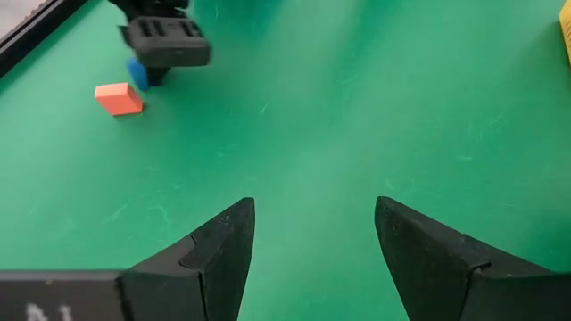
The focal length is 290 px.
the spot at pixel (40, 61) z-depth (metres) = 0.335
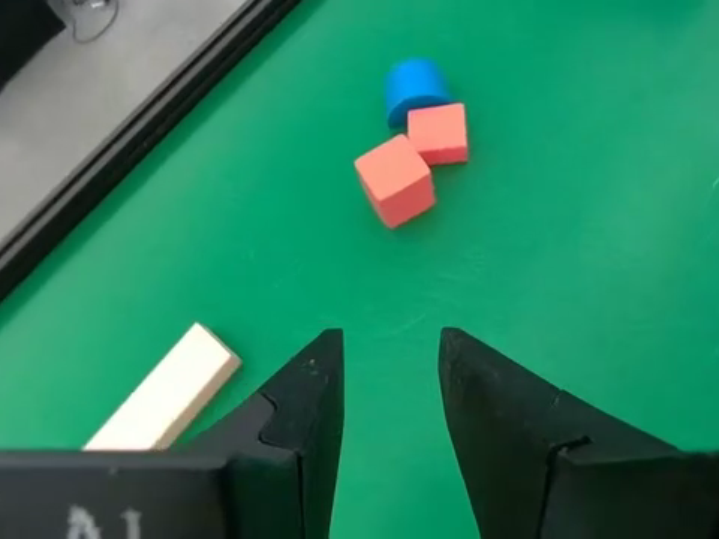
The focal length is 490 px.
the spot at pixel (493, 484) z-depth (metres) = 0.077
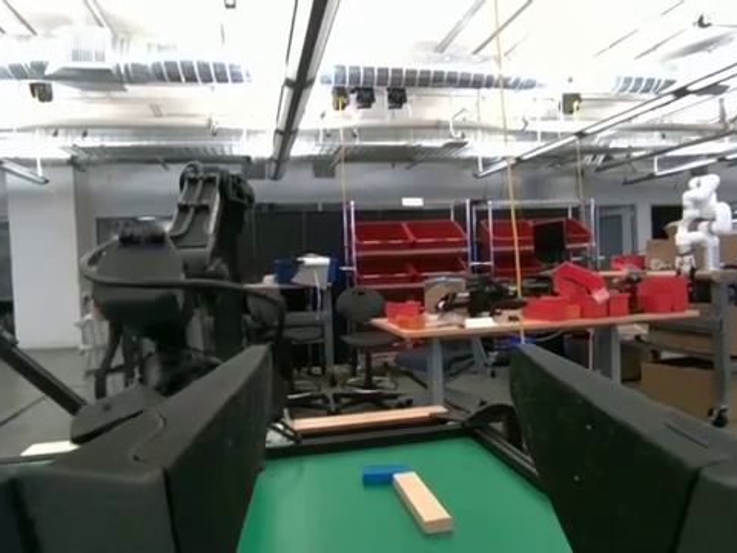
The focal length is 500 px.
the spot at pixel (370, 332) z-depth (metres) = 3.605
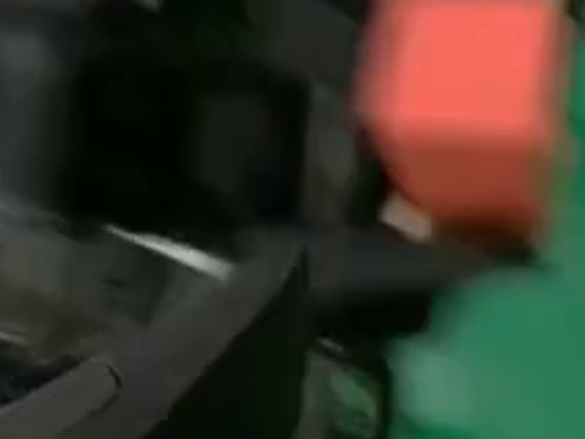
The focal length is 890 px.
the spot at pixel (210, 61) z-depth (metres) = 0.249
